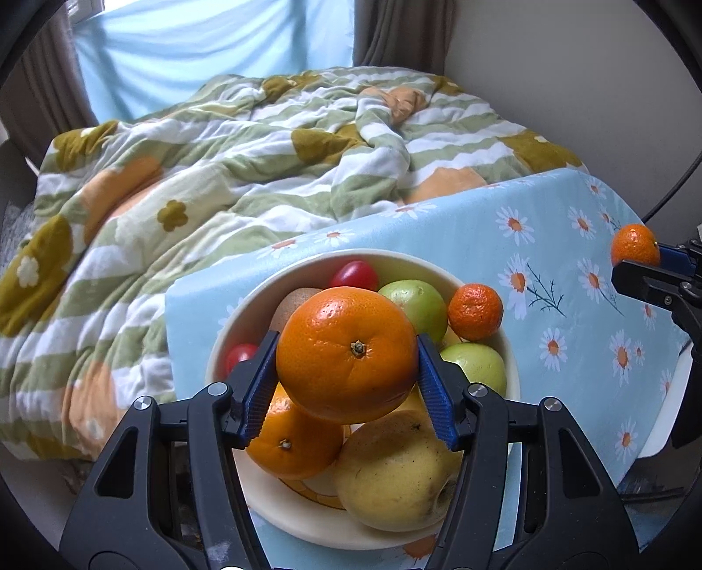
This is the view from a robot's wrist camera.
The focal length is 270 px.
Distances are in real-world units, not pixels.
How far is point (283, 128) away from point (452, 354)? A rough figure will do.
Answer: roughly 60 centimetres
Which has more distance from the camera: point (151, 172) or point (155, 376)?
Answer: point (151, 172)
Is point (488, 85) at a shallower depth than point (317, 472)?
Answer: nope
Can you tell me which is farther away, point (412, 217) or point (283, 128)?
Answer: point (283, 128)
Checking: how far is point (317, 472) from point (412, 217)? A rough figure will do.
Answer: roughly 23 centimetres
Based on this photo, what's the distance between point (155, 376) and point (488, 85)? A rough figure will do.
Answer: roughly 142 centimetres
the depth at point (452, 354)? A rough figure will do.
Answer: roughly 14 centimetres
